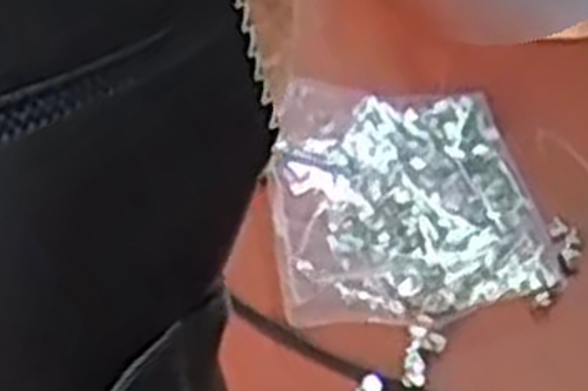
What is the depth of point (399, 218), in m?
0.586
